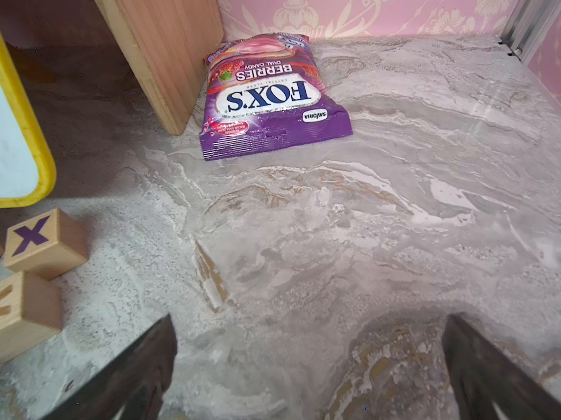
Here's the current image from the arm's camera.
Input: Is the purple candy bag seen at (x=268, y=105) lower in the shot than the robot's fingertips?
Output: No.
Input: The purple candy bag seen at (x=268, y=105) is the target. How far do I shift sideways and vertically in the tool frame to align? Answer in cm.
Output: 3.4 cm left, 3.3 cm up.
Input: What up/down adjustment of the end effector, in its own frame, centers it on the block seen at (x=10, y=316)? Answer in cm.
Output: 3.7 cm down.
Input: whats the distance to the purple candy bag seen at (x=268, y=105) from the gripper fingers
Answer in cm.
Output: 18.9 cm.
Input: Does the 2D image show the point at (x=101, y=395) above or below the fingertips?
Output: Below.
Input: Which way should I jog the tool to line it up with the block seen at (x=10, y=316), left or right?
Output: Left.
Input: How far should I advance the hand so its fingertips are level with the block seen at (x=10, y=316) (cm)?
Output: 3.4 cm.
